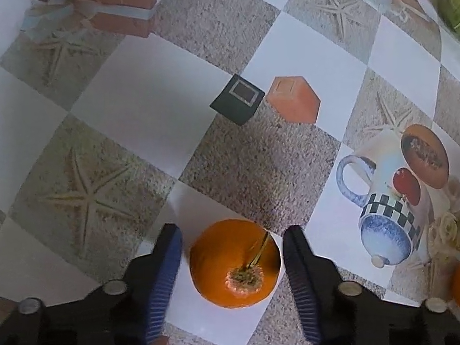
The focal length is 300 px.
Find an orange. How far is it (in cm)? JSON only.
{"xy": [233, 259], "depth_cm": 10.1}
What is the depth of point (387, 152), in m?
0.16
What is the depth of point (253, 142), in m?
0.15
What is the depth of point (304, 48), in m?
0.17
